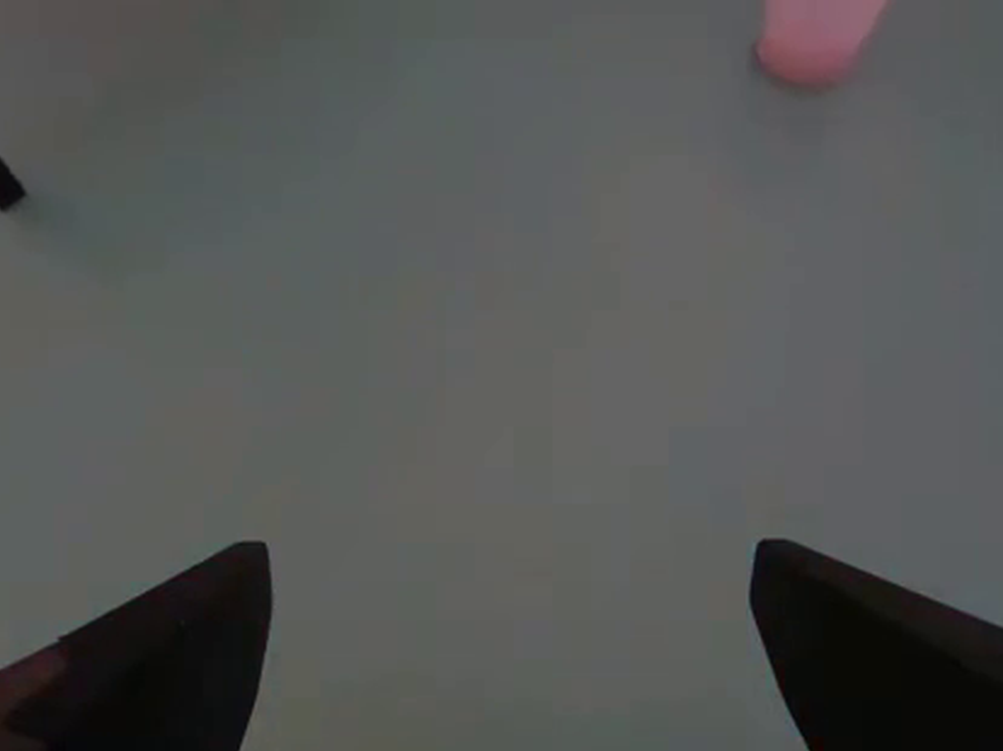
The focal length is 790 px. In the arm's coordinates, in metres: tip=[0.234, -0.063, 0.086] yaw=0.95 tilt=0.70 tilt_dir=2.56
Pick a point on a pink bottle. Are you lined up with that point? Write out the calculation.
Pink bottle: at (827, 52)
Where the gripper would land if lowered vertically: (498, 647)
Error right in the picture ≈ 0.105 m
Error up in the picture ≈ 0.175 m
Picture right, in the arm's axes = (cos(yaw), sin(yaw)) = (cos(0.95), sin(0.95)) = (0.582, 0.813)
Picture up, in the arm's axes = (-sin(yaw), cos(yaw)) = (-0.813, 0.582)
Move = error right × picture right + error up × picture up = 0.105 × (0.582, 0.813) + 0.175 × (-0.813, 0.582) = (-0.081, 0.187) m
Goal = tip + move = (0.234, -0.063) + (-0.081, 0.187) = (0.153, 0.124) m
Length of the move = √((-0.081)² + 0.187²) = 0.204 m
Lined up (within 0.02 m)? 0.204 ≥ 0.02, so no
